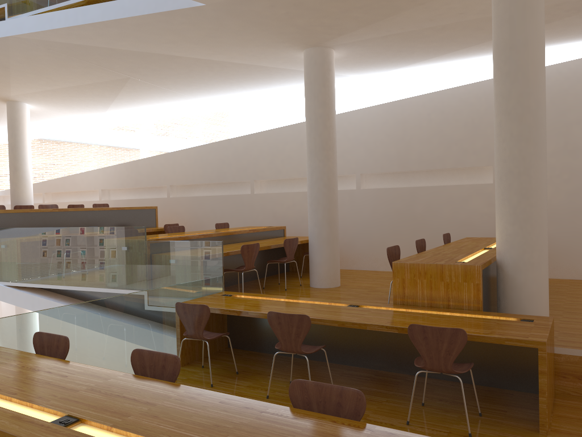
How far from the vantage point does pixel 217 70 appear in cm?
813

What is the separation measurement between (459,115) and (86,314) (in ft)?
19.8

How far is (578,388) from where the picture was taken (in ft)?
12.5

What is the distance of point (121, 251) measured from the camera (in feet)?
20.1

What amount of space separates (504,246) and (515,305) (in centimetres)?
52

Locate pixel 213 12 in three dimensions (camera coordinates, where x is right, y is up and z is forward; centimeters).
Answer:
(-86, 230, 562)

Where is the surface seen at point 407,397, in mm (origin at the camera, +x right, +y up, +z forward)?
(903, -1389, 3918)

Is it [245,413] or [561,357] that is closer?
[245,413]

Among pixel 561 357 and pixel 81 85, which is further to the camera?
pixel 81 85

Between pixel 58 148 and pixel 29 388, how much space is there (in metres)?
11.6

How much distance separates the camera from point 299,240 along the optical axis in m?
7.60

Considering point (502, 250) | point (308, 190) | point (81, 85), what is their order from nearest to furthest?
point (502, 250), point (308, 190), point (81, 85)

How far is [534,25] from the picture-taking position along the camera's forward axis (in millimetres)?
4303

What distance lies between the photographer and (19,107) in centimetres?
1047

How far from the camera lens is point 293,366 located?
15.6 feet

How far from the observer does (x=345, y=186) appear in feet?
29.4

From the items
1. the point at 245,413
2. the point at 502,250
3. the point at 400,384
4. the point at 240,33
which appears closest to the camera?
the point at 245,413

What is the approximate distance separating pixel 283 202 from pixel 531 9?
18.8 ft

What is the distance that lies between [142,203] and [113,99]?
2.41 metres

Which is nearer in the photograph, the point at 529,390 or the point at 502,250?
the point at 529,390

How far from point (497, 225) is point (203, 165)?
6.92 meters

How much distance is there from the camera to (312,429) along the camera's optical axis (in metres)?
2.05

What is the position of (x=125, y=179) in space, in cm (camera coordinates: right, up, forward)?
(-376, 89, 1148)
